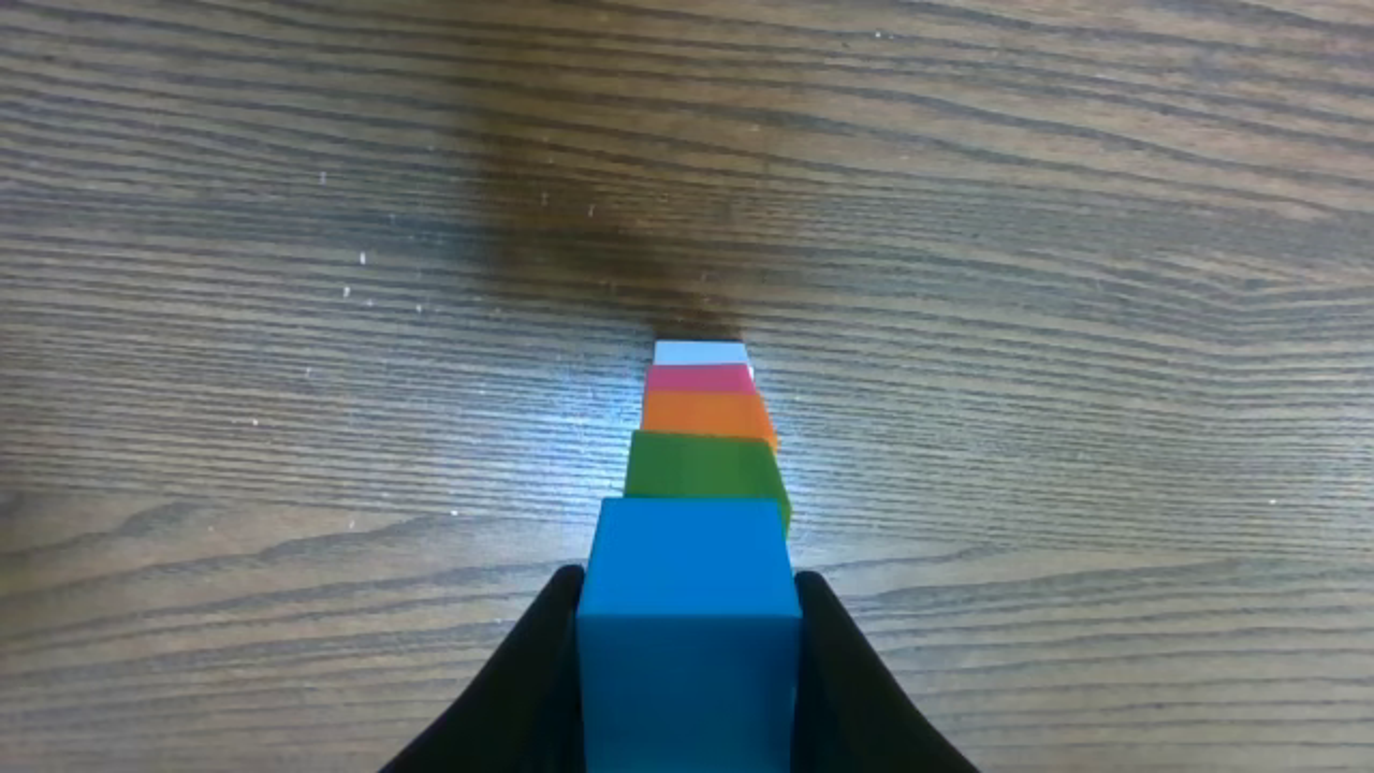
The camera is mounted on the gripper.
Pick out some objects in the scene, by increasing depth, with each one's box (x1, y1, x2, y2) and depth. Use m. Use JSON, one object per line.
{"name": "green block", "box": [625, 432, 792, 530], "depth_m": 0.121}
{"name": "orange block", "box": [642, 391, 777, 451], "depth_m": 0.145}
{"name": "pink block", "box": [644, 363, 756, 393], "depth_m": 0.172}
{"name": "light blue block", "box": [653, 339, 754, 374], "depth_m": 0.192}

